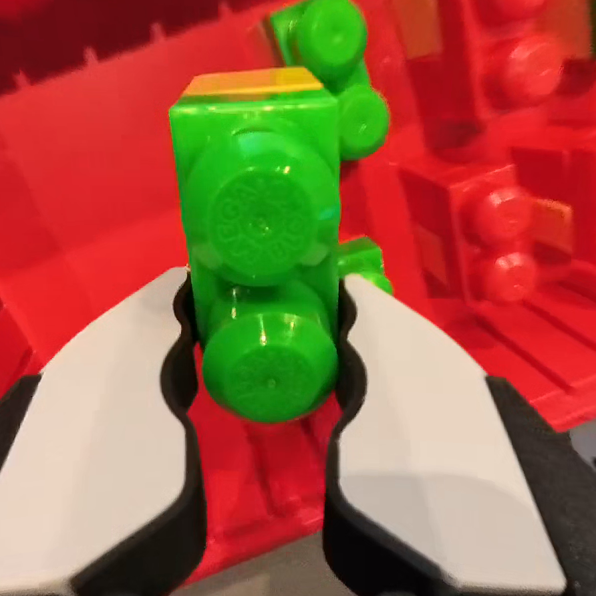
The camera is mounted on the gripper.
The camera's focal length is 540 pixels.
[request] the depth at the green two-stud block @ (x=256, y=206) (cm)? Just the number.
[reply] 8.8
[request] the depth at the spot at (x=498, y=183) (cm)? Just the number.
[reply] 25.1
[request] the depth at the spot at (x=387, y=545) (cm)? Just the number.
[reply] 6.6
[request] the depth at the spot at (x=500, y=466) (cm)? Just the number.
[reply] 7.8
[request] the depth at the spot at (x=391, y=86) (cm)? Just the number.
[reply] 28.5
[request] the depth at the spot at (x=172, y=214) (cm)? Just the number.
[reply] 28.4
